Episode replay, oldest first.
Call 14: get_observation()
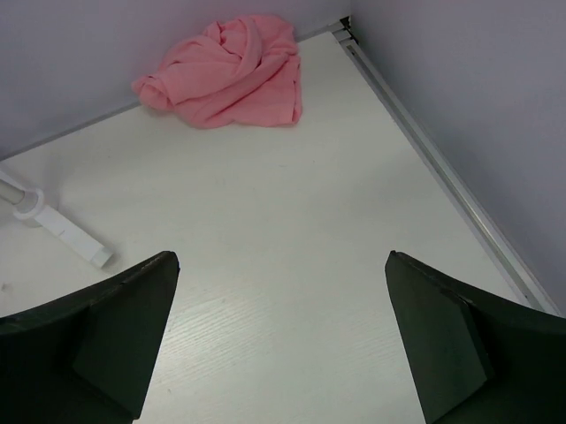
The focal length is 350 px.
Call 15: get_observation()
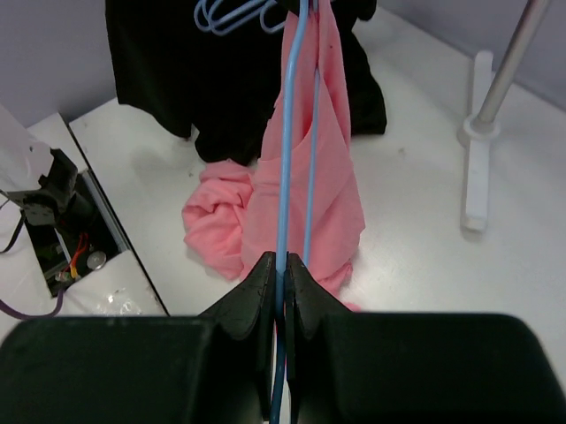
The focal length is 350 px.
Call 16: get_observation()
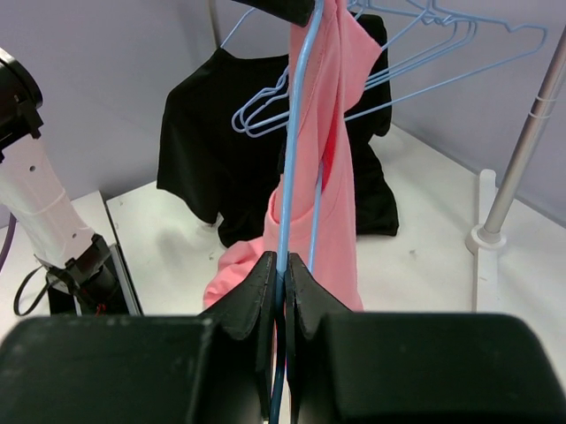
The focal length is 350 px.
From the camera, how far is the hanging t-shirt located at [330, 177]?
218 millimetres
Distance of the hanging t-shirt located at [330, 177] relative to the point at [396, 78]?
753 millimetres
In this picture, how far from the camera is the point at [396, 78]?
856 millimetres
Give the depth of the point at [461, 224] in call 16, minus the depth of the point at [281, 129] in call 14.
95 millimetres
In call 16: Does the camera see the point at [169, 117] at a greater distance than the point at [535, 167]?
no
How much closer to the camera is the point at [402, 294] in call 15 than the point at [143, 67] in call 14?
143 millimetres
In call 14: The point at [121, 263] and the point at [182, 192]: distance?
131 millimetres
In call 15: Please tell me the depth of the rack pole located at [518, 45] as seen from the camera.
423 millimetres
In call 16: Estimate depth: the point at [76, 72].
628 millimetres
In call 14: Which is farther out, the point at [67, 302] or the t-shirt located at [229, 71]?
the t-shirt located at [229, 71]
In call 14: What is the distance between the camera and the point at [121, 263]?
487 millimetres
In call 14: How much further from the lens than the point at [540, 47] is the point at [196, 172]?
233 millimetres
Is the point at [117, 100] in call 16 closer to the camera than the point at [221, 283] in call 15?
no
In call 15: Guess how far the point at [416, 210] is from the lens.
521 millimetres
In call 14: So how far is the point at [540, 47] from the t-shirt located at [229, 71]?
395 millimetres
